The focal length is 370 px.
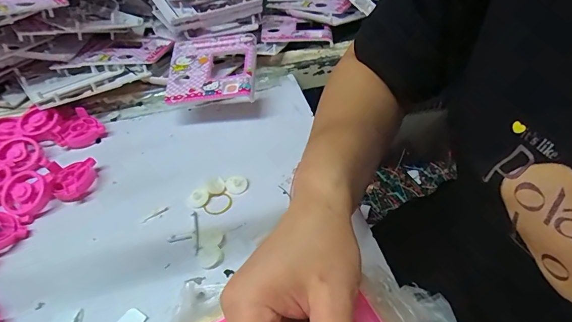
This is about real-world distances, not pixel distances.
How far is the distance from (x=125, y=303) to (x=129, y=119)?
273mm

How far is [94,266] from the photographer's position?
0.352 meters

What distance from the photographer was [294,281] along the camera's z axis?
0.188 meters

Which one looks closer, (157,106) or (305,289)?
(305,289)

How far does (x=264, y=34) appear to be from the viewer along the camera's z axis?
1.927 ft

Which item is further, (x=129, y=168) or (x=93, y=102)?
(x=93, y=102)

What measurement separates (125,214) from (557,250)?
1.235 feet

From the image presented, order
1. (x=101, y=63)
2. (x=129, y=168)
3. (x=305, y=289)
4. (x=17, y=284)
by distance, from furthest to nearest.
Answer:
(x=101, y=63) > (x=129, y=168) > (x=17, y=284) > (x=305, y=289)

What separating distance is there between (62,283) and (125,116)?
24.7cm

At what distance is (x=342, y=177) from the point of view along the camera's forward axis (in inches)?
9.40

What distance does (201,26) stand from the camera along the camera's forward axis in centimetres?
54.9

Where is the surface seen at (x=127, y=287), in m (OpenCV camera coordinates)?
(-0.142, 0.114, 0.333)

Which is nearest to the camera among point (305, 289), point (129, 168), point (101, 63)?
point (305, 289)

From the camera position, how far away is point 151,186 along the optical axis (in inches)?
16.69

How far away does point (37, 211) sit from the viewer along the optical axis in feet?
1.307

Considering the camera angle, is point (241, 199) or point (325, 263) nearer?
point (325, 263)

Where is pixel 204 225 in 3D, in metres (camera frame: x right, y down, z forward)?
(-0.082, 0.065, 0.371)

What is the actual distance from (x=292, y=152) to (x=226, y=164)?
8.0 cm

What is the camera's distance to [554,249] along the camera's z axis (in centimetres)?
20.9

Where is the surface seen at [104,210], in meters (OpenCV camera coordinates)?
(-0.193, 0.053, 0.399)

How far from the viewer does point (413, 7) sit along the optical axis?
0.277 metres

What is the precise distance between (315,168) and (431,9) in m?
0.143

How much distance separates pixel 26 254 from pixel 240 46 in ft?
1.160
